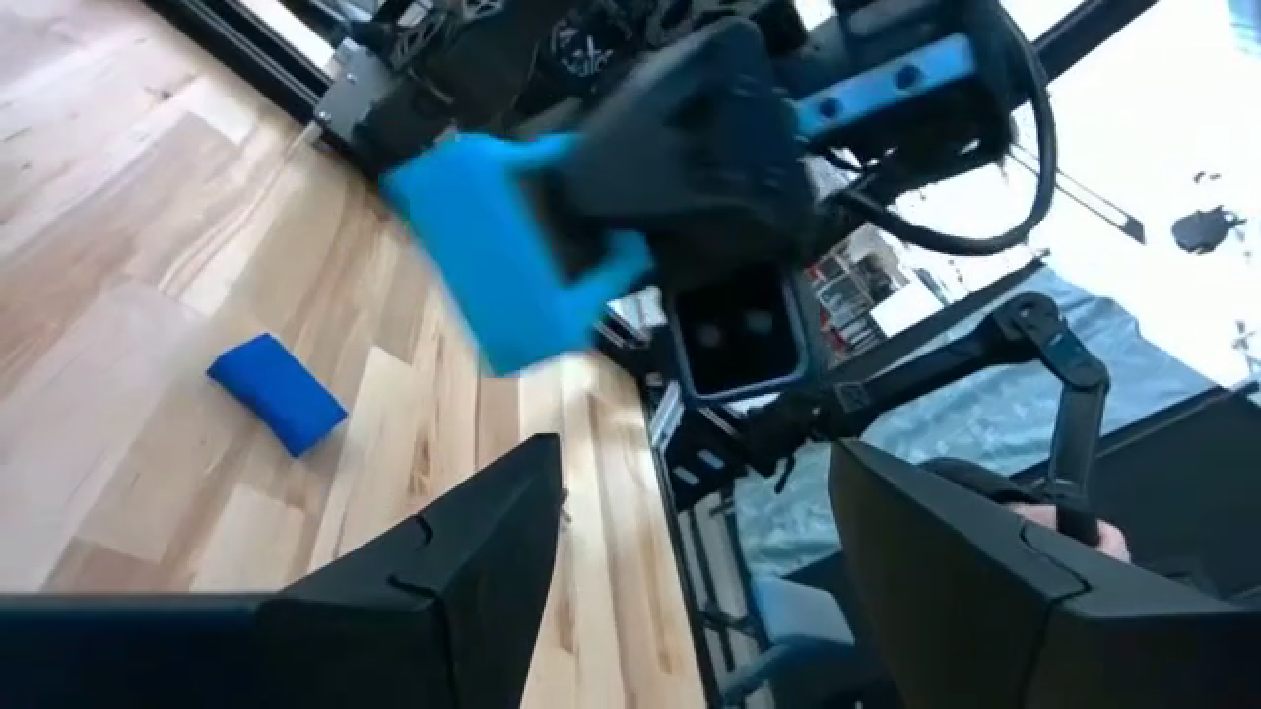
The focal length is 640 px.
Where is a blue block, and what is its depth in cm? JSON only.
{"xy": [261, 373], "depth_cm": 32.0}
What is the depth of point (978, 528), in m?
0.071
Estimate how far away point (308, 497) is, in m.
0.317
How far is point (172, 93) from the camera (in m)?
0.417
